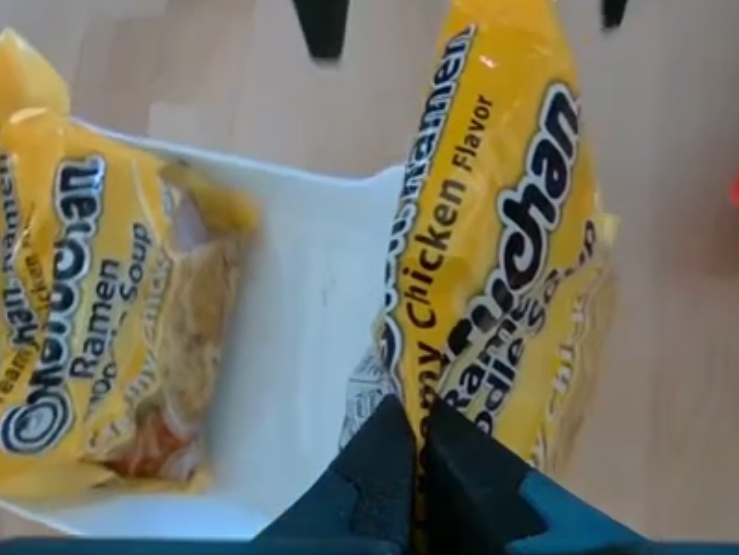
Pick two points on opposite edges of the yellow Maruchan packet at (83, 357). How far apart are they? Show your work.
True size: about 12.0 cm
Endpoints: (47, 496), (140, 148)
Size in the image = sqrt((140 - 47)^2 + (496 - 148)^2) = 360 px
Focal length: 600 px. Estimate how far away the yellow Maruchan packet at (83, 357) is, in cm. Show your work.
Depth = focal length * true size / size in the image = 600 * 12.0 / 360 = 20.0 cm
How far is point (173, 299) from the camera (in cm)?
21.7
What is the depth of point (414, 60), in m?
0.273
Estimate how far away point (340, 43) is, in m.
0.145
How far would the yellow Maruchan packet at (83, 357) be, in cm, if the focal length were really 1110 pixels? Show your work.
Depth = focal length * true size / size in the image = 1110 * 12.0 / 360 = 37.0 cm
